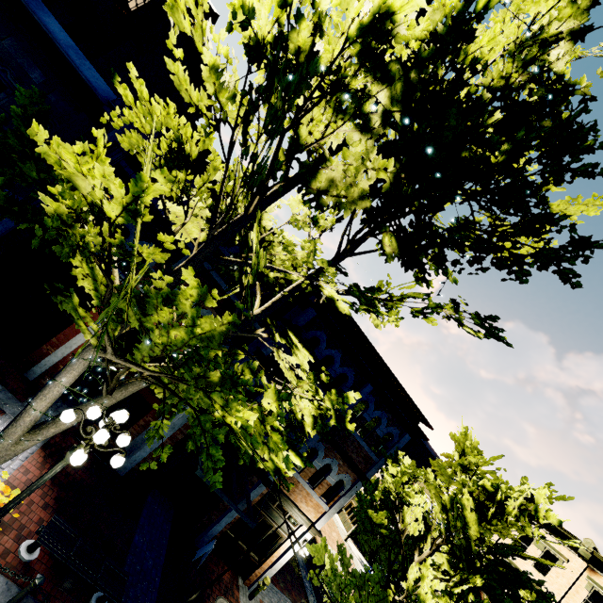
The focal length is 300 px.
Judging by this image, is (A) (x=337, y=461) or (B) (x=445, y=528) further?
(A) (x=337, y=461)

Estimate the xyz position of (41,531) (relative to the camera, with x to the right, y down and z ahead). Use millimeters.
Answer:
(-5431, 4820, 6309)

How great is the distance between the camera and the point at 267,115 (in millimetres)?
3619

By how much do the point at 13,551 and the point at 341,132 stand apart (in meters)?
10.3

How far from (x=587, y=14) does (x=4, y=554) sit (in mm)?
14779

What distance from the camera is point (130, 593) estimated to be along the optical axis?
25.0ft

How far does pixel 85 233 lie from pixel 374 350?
10.2 meters

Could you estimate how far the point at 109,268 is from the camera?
466cm

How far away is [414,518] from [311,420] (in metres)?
6.04

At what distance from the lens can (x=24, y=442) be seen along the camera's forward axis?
19.6ft

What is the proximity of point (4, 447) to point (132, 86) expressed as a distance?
17.5 m

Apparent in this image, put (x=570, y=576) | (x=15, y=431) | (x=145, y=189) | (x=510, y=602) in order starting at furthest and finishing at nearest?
(x=570, y=576) > (x=510, y=602) > (x=15, y=431) > (x=145, y=189)

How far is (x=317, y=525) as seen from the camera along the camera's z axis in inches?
480

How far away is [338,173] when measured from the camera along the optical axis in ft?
17.0

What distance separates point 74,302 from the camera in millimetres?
5621

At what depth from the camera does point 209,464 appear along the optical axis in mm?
4352

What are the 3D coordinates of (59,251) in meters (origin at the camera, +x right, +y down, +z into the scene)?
(-3.02, -0.63, 3.77)

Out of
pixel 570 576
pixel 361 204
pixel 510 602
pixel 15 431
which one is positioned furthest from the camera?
pixel 570 576

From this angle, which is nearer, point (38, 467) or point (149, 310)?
point (149, 310)

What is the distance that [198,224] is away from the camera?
25.2 ft

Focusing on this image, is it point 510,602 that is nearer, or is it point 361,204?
point 361,204

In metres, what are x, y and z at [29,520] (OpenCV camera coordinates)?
(-6.18, 4.98, 6.85)

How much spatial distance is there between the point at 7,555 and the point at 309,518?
951 centimetres
